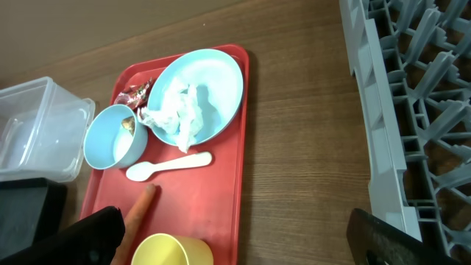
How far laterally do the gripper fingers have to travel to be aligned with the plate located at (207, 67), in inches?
Roughly 2 in to the left.
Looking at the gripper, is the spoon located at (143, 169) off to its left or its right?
Pretty sure it's left.
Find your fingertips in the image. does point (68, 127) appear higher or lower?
Point (68, 127) is higher in the image.
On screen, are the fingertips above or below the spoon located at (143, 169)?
The fingertips appear below the spoon located at (143, 169) in the camera image.
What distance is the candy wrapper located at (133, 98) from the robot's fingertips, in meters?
I estimate 0.44 m.
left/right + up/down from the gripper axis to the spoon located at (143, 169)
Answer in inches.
Move the gripper 6 in to the left and 6 in down.
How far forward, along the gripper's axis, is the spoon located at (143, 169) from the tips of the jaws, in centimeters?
Roughly 27 cm.
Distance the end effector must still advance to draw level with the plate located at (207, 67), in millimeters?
That'd be 374 mm.
